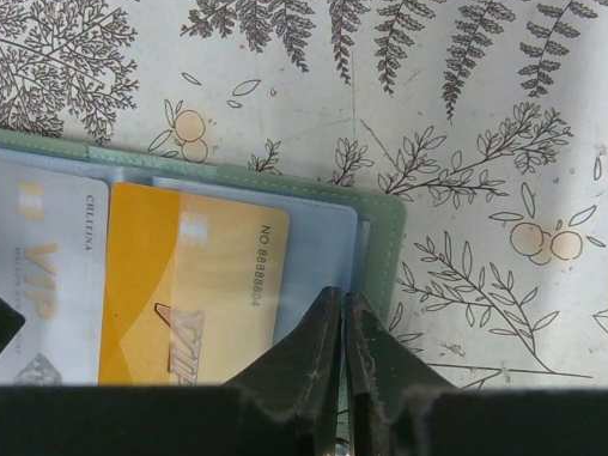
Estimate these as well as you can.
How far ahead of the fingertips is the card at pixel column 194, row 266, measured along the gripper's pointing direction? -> Estimated 1 cm.
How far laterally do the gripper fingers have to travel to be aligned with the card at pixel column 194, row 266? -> 4 cm to the left, more or less.
